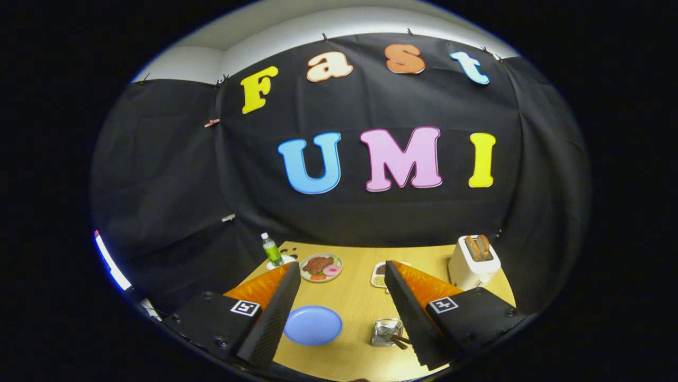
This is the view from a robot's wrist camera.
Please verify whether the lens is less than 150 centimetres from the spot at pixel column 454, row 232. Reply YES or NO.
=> YES
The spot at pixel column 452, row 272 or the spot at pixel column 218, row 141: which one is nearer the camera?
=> the spot at pixel column 452, row 272
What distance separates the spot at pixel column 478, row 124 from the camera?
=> 52.7 centimetres
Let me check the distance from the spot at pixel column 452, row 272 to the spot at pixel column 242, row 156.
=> 120.9 centimetres
